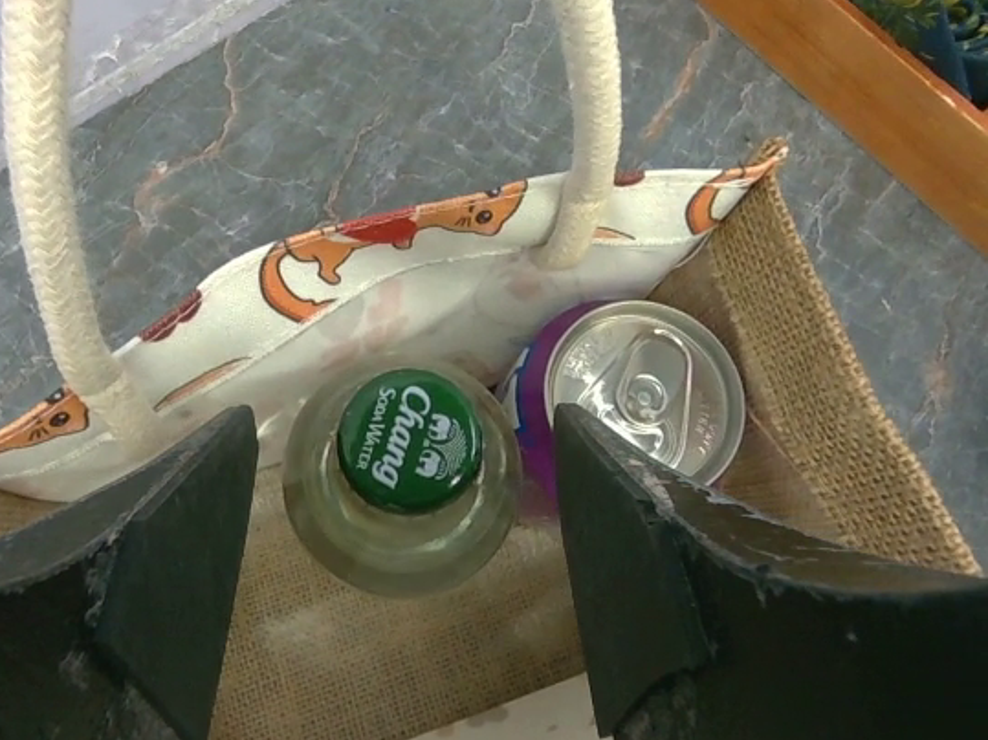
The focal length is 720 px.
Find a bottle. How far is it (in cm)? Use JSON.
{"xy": [402, 535], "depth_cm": 15.8}
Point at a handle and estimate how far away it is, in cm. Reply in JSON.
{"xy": [43, 165], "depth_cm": 11.4}
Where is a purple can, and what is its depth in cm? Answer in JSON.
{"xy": [646, 385], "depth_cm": 18.8}
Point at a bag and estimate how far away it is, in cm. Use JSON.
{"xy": [365, 284], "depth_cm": 18.5}
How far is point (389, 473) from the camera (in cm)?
12.5
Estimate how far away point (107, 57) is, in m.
0.318
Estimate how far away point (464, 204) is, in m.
0.164
